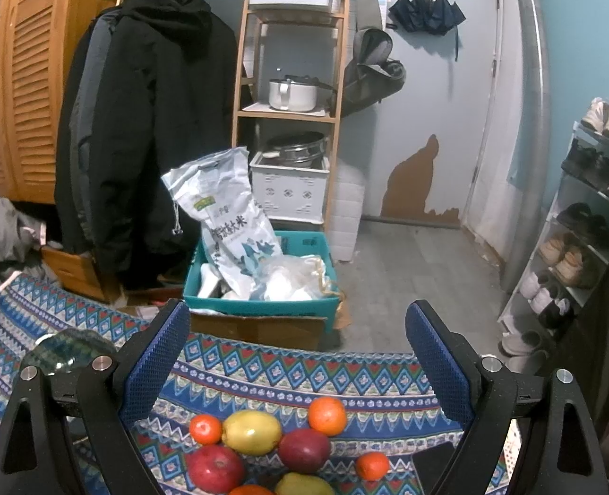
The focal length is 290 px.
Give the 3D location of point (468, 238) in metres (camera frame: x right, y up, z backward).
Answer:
(1.050, 0.040, -1.654)

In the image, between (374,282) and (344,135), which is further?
(374,282)

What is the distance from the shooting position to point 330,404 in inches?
14.07

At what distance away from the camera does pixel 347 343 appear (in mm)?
970

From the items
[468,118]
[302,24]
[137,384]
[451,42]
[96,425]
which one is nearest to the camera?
[96,425]

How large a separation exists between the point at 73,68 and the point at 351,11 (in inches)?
33.96

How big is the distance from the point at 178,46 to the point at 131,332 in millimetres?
704

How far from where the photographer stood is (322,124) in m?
1.01

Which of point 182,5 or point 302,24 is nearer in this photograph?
point 182,5

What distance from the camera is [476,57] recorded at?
3.867 feet

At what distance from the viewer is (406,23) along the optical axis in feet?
3.56

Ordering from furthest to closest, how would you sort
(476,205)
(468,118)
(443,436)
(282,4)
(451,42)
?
1. (476,205)
2. (468,118)
3. (451,42)
4. (282,4)
5. (443,436)

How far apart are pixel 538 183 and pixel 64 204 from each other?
1831 mm

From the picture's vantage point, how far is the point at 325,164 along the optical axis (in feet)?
2.69

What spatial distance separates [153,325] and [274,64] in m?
1.06

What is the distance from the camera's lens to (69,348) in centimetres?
39.1

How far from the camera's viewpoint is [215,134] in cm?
73.6

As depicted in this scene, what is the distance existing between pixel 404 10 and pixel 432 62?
335mm

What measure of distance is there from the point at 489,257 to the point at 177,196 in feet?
5.35

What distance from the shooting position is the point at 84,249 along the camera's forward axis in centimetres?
68.4

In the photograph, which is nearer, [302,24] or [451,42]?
[302,24]

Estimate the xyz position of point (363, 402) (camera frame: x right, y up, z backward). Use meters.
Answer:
(0.094, -0.249, -0.415)

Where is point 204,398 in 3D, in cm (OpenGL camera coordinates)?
(-15.0, -23.4, -38.7)
